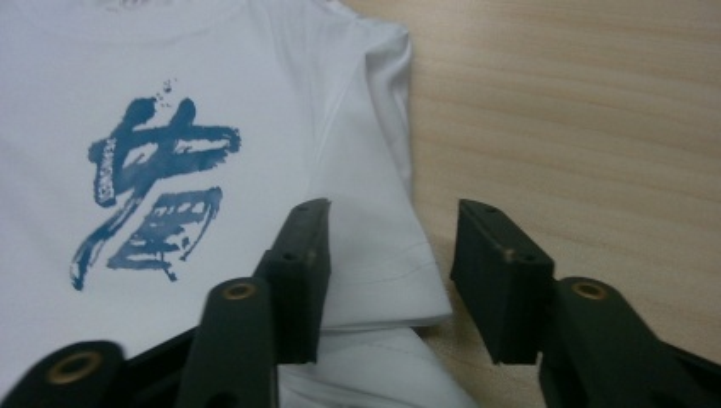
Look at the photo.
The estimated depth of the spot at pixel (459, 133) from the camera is 14 cm.
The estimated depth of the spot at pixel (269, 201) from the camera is 14 cm.
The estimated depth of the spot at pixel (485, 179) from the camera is 13 cm.
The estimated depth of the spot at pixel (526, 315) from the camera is 7 cm.
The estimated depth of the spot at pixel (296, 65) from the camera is 16 cm.
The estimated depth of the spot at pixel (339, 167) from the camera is 14 cm.
